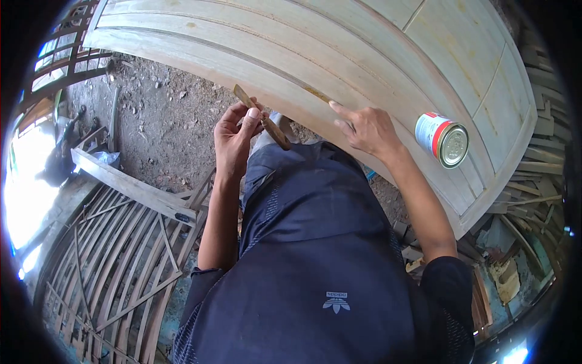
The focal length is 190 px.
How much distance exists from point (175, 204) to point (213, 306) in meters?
1.085

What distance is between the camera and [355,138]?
0.347m

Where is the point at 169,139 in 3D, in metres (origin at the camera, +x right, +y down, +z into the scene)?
(-1.074, -0.414, 1.309)

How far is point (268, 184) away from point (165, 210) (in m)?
1.047

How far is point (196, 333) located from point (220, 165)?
25.8 cm

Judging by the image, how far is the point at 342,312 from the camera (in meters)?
0.155

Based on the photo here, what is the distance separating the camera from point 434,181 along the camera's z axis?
0.459m

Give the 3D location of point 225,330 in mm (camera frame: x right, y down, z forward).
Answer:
(-73, 154, 147)

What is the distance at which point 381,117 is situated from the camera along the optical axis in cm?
30.9

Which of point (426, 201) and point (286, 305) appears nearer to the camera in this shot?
point (286, 305)

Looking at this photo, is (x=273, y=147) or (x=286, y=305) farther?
(x=273, y=147)

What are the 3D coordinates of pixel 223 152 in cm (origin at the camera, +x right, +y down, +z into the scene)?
(-11.7, -5.8, 28.9)

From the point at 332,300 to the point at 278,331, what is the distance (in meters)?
0.066

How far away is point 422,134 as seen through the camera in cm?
35.1

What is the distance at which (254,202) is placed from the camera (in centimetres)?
36.1

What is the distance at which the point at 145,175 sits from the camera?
148.3 centimetres

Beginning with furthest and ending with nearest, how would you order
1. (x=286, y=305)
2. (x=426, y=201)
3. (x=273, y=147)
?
(x=273, y=147)
(x=426, y=201)
(x=286, y=305)

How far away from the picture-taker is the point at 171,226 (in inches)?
50.47

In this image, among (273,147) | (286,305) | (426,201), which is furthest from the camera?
(273,147)

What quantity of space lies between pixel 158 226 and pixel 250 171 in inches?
57.51

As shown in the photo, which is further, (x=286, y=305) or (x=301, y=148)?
(x=301, y=148)

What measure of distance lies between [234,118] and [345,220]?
0.256m

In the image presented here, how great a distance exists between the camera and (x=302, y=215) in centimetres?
28.9
